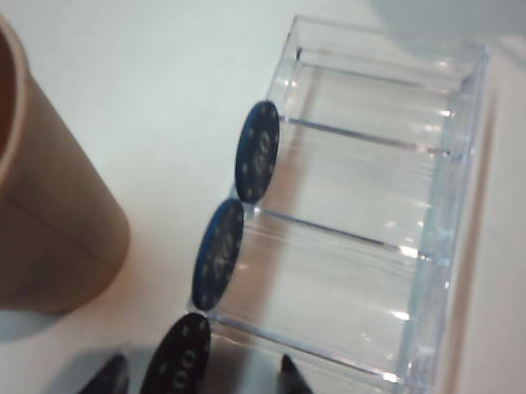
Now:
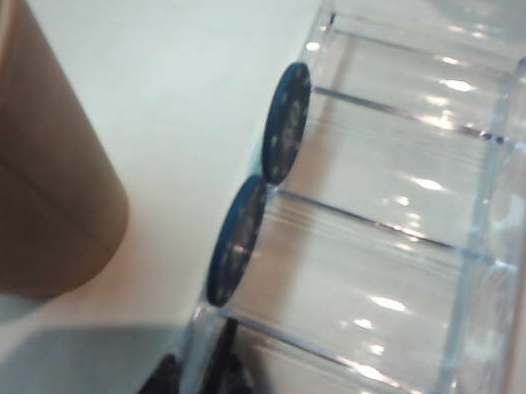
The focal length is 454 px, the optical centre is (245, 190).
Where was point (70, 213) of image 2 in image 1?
[78, 240]
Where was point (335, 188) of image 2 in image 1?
[307, 203]
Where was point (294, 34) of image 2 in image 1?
[267, 69]
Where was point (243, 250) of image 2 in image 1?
[225, 261]
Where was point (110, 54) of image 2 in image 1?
[108, 97]
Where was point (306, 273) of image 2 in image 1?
[283, 278]
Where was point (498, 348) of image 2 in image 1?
[448, 333]
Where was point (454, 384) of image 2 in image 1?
[409, 365]
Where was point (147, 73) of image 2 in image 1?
[140, 112]
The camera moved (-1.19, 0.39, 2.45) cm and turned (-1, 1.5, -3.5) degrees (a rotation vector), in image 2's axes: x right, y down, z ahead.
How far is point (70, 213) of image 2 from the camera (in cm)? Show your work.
Same point in image 1: (78, 240)
Lens distortion: small
Without the rotation = (78, 240) rotated by (1, -1.5, 3.5) degrees = (62, 222)
Disparity in y = 222 − 213 = 9 px, too small to triangulate
Depth ≈ 10.9 cm
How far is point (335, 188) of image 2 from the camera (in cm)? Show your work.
Same point in image 1: (307, 203)
Lens distortion: small
Without the rotation = (307, 203) rotated by (1, -1.5, 3.5) degrees = (294, 198)
Disparity in x = 294 − 335 = -41 px
Pixels from centre = 294 − 245 = 49 px
Depth = (focal length × move right − pixels from centre × move ahead) / disparity = (454 × (-1.19) − 49 × 2.45) / (-41) = (-540.26 − 120.05) / (-41) = -660.31 / (-41) = 16.1 cm
